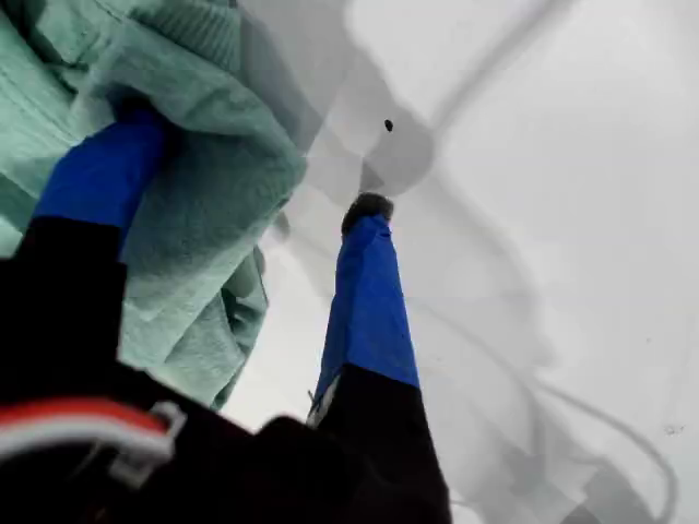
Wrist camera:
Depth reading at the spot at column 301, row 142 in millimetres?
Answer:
180 mm
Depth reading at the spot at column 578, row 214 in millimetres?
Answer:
166 mm
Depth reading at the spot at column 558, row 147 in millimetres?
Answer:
156 mm
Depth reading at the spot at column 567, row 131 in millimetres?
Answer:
153 mm
